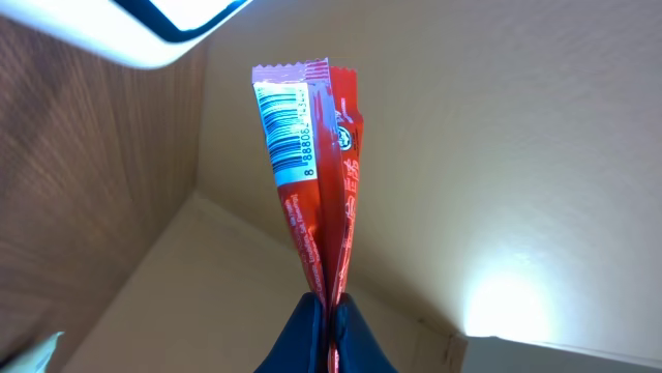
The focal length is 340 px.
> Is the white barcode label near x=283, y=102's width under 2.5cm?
Yes.
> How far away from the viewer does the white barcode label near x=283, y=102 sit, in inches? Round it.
Approx. 4in.
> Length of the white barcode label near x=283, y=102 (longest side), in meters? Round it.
Approx. 0.03m.
